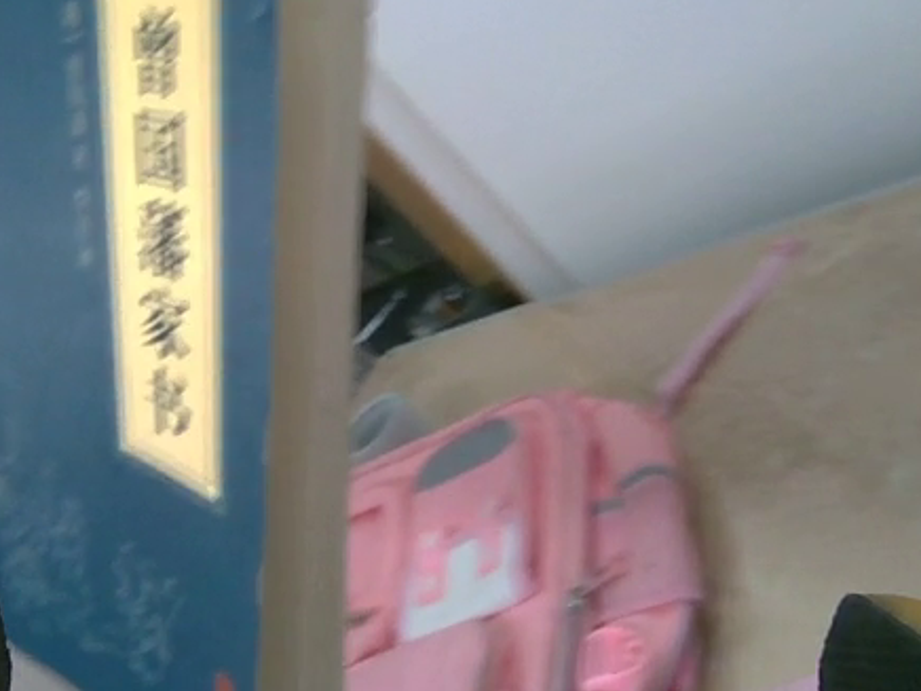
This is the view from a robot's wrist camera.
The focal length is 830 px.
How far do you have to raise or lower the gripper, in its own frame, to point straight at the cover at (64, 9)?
up by 5.8cm
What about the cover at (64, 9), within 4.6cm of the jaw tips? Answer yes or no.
no
